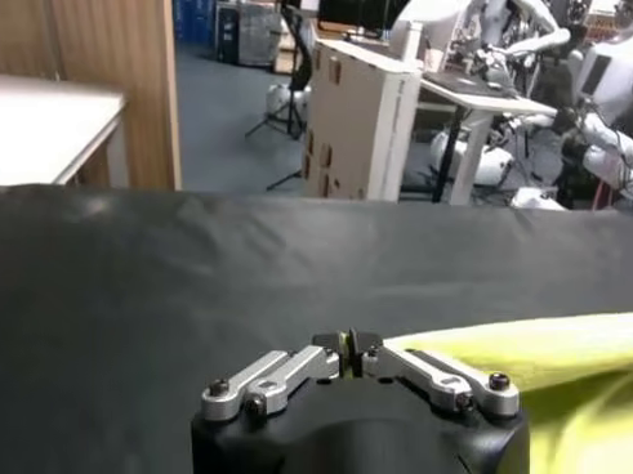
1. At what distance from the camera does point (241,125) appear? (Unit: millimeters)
The depth is 3590 millimeters.
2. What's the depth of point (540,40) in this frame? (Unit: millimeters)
Its depth is about 2417 millimeters.
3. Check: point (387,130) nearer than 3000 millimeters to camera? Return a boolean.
true
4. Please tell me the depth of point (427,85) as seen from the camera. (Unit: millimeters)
Depth: 1592 millimeters.
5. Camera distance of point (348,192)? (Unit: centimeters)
It's about 143.4 centimeters away.
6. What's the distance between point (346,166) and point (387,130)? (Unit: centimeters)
Just about 26.0 centimeters.
